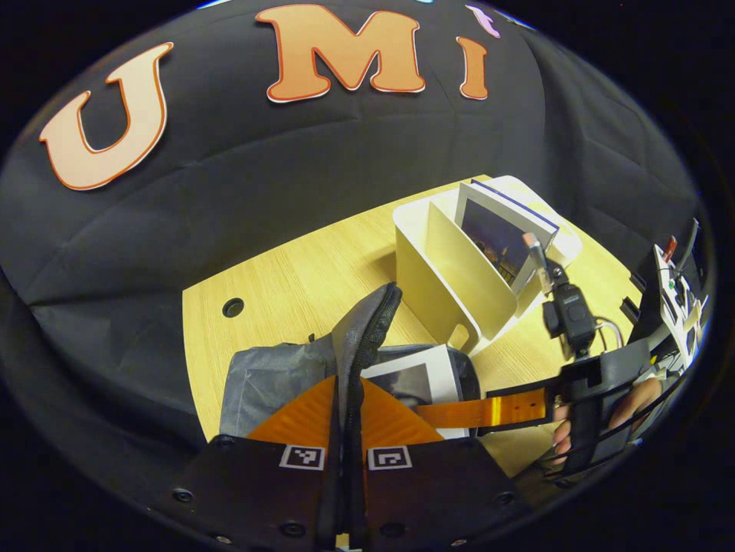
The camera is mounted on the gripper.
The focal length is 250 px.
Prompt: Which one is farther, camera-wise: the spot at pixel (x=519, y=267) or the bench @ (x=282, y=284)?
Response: bench @ (x=282, y=284)

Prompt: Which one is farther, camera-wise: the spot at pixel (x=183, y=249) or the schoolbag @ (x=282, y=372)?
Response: spot at pixel (x=183, y=249)

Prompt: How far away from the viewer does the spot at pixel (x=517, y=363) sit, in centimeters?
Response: 35.9

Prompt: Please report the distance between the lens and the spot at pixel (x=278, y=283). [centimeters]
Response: 52.4

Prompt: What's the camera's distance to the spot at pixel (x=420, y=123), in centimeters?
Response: 49.0

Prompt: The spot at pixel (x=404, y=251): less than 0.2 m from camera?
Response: no

